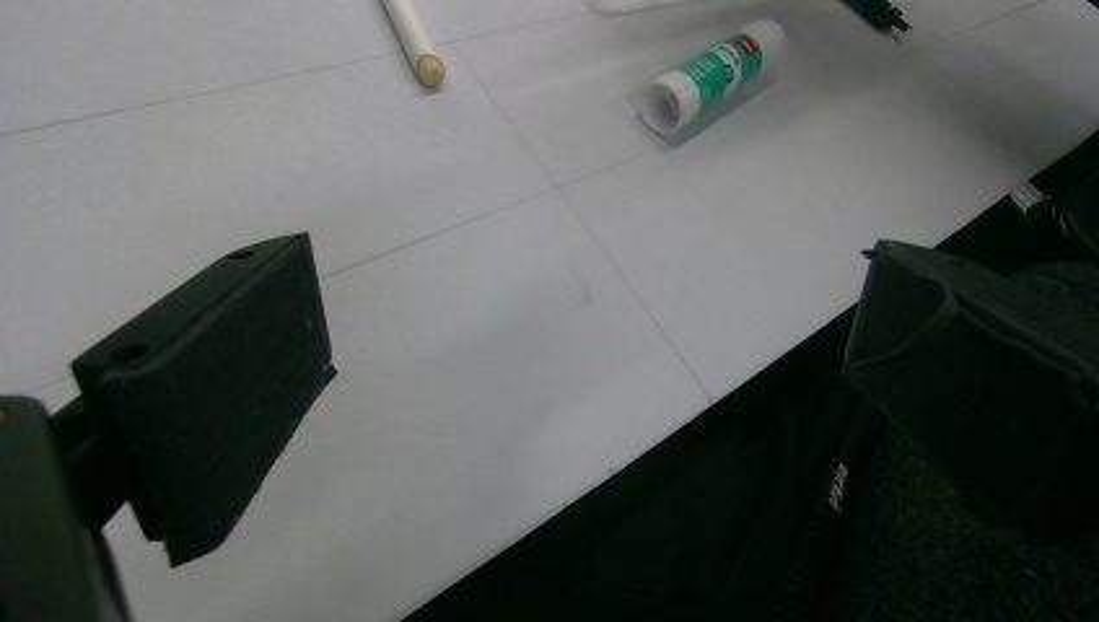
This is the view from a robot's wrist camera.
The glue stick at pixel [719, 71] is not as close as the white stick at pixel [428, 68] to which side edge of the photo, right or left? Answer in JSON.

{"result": "left"}

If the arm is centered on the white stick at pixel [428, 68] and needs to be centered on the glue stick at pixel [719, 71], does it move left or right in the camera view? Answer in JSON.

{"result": "right"}

